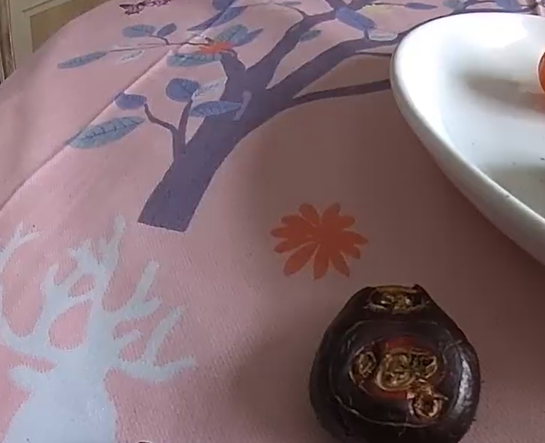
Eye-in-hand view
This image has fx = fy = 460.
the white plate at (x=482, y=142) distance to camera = 17.9 cm
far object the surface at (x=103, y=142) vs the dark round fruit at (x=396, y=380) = the surface at (x=103, y=142)
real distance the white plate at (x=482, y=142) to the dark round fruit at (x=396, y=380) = 12.3 cm
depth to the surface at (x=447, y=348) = 10.1 cm
